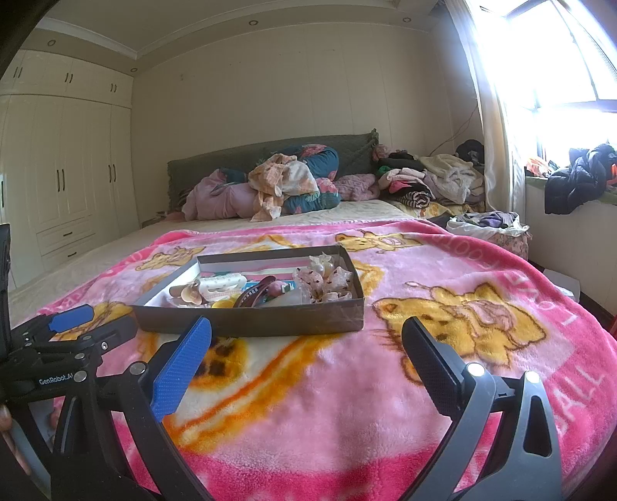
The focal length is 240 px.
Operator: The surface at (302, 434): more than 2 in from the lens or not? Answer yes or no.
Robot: yes
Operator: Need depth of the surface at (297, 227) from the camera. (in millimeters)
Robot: 817 mm from the camera.
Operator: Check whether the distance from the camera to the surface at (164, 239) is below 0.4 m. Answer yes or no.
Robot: no
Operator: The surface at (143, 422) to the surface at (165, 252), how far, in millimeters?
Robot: Close to 755 mm.
